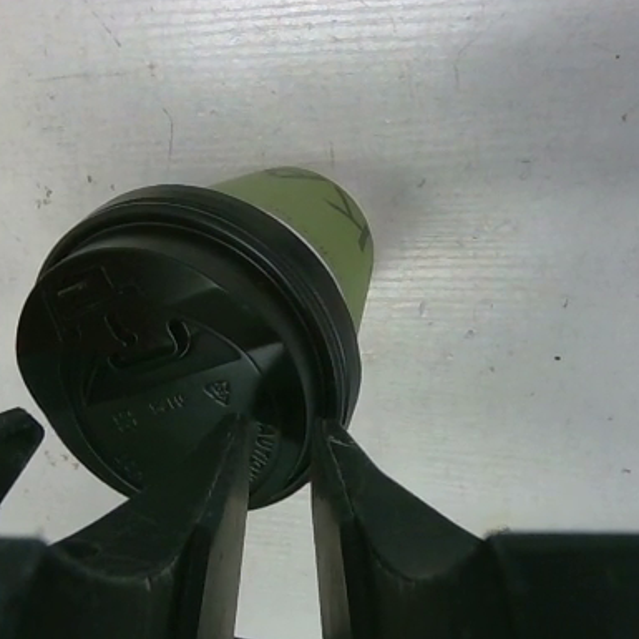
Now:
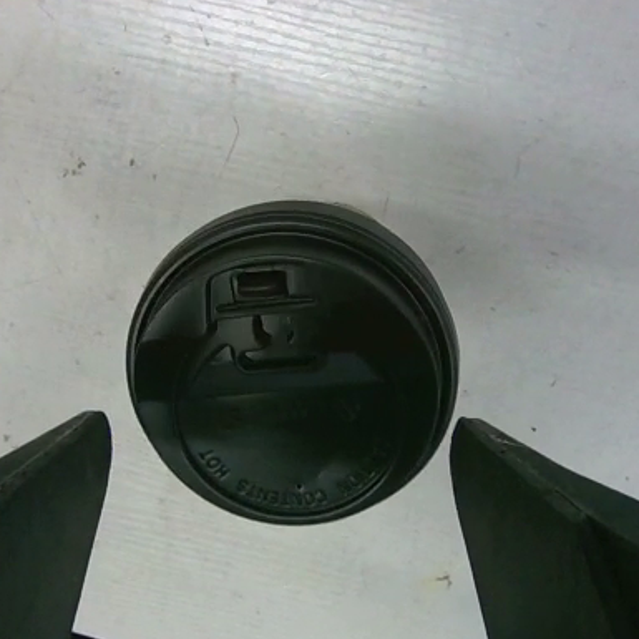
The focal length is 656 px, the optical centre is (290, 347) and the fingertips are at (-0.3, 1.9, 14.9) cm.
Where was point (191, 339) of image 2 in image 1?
[58, 348]
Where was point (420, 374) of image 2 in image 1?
[265, 341]
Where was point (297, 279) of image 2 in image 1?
[112, 272]
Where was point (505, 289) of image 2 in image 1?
[482, 213]
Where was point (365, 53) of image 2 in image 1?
[266, 5]
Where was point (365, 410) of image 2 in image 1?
[232, 388]
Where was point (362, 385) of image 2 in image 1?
[224, 363]
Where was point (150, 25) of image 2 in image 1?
[65, 43]
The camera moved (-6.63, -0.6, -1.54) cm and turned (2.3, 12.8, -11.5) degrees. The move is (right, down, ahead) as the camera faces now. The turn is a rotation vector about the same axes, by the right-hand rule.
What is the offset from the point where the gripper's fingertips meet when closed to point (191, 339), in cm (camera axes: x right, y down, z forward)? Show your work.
Match in image 1: (58, 348)
Lens distortion: small
Corrected for the turn = (58, 348) rotated by (-2.3, -12.8, 11.5) degrees = (-121, 308)
Shift in x = -121 - 191 = -312 px
Pixels from centre = -121 - 290 = -411 px
Depth = (focal length * move right - pixels from centre * move ahead) / shift = (656 * (-6.63) - (-411) * (-1.54)) / (-312) = (-4349.28 - 632.94) / (-312) = -4982.22 / (-312) = 16.0 cm
Right of the camera = (x - centre x) * depth / focal length = (191 - 290) * 16.0 / 656 = -2.4 cm
Down from the camera = (y - centre y) * depth / focal length = (339 - 347) * 16.0 / 656 = -0.2 cm
From the fingertips = (right, down, depth) - fingertips = (-2.4, -0.2, 16.0) - (-0.3, 1.9, 14.9) = (-2.1, -2.1, 1.1) cm
Between the fingers? no
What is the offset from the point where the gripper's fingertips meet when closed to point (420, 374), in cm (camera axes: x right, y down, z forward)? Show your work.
Match in image 1: (265, 341)
Lens distortion: small
Corrected for the turn = (265, 341) rotated by (-2.3, -12.8, 11.5) degrees = (115, 347)
Shift in x = 115 - 420 = -305 px
Pixels from centre = 115 - 290 = -175 px
Depth = (focal length * move right - pixels from centre * move ahead) / shift = (656 * (-6.63) - (-175) * (-1.54)) / (-305) = (-4349.28 - 269.5) / (-305) = -4618.78 / (-305) = 15.1 cm
Right of the camera = (x - centre x) * depth / focal length = (420 - 290) * 15.1 / 656 = 3.0 cm
Down from the camera = (y - centre y) * depth / focal length = (374 - 347) * 15.1 / 656 = 0.6 cm
From the fingertips = (right, down, depth) - fingertips = (3.0, 0.6, 15.1) - (-0.3, 1.9, 14.9) = (3.3, -1.3, 0.2) cm
Between the fingers? maybe
